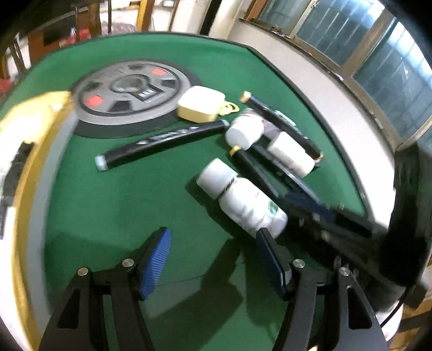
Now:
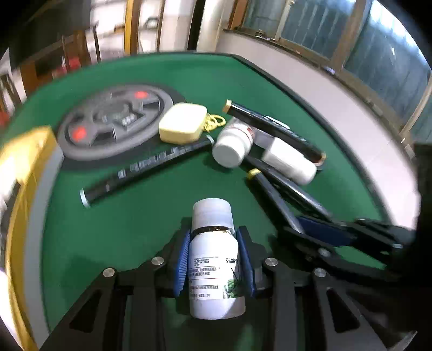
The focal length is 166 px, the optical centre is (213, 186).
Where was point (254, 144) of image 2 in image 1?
[262, 134]
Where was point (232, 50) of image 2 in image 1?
[245, 41]
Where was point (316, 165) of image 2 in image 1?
[314, 161]
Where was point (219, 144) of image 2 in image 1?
[232, 129]
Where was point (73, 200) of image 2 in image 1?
[87, 162]
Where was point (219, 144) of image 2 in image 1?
[232, 128]
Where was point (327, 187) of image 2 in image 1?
[321, 184]
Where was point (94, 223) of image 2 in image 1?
[107, 187]
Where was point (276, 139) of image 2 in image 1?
[282, 133]
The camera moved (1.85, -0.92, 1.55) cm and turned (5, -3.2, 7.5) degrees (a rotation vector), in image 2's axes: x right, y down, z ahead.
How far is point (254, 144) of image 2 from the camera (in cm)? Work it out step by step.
Match in image 1: (262, 134)
Lens distortion: small
Without the rotation = (262, 134) rotated by (-5, 3.2, -7.5) degrees = (265, 142)
Parallax in x = 265 − 254 = 11 px
Pixels from centre = 265 − 213 = 52 px
Depth = (focal length × move right − pixels from centre × move ahead) ÷ parallax = (166 × 1.85 − 52 × 1.55) ÷ 11 = (307.1 − 80.6) ÷ 11 = 226.5 ÷ 11 = 20.6 cm
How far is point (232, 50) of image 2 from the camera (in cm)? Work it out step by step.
Match in image 1: (245, 41)
Lens distortion: too large to triangulate
Depth ≈ 138.4 cm
